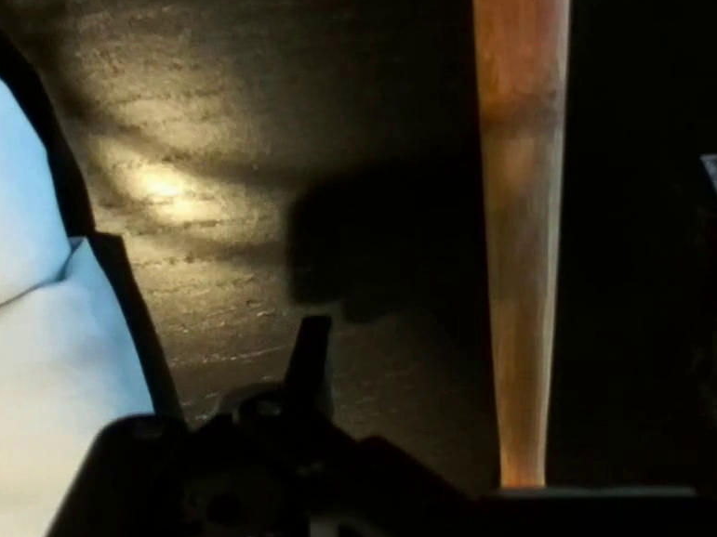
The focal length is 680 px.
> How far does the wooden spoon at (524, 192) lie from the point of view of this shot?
17.4 centimeters.
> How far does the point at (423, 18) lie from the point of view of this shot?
16.2 centimeters.
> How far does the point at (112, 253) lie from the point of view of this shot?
18.2 centimeters.
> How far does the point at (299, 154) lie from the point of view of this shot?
17.2 centimeters.
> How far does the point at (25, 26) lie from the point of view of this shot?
16.3 centimeters.
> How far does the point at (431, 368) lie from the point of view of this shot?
19.2 centimeters.
